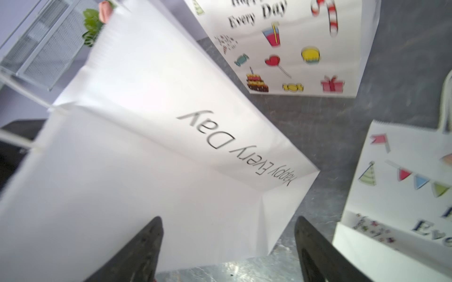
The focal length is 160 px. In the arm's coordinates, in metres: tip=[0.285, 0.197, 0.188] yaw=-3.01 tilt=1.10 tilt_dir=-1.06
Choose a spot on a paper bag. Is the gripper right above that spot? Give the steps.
Paper bag: at (397, 209)
Spot straight below the gripper: (301, 231)
Gap right in the picture ≈ 0.108 m
Gap up in the picture ≈ 0.021 m
Picture right, in the arm's axes = (cos(yaw), sin(yaw)) = (cos(-3.01), sin(-3.01)) = (-0.991, -0.131)
Picture up, in the arm's axes = (-sin(yaw), cos(yaw)) = (0.131, -0.991)
Move = gap right × picture right + gap up × picture up = 0.108 × (-0.991, -0.131) + 0.021 × (0.131, -0.991) = (-0.104, -0.035) m
Target = tip + move = (0.285, 0.197) + (-0.104, -0.035) = (0.181, 0.162) m
Length of the move = √((-0.104)² + (-0.035)²) = 0.110 m
Lined up (within 0.02 m)? 0.110 ≥ 0.02, so no
